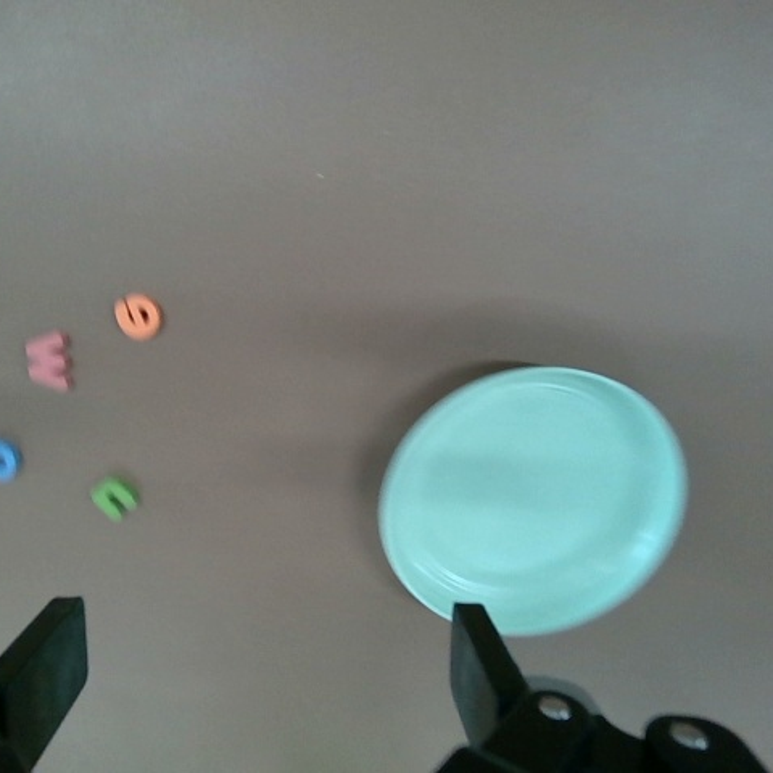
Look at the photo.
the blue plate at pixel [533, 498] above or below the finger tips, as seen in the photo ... above
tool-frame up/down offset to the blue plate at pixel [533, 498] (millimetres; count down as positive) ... +47
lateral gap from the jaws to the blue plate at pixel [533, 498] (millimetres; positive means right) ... +165
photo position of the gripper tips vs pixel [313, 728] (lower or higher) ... higher
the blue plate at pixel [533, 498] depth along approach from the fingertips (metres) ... 0.26
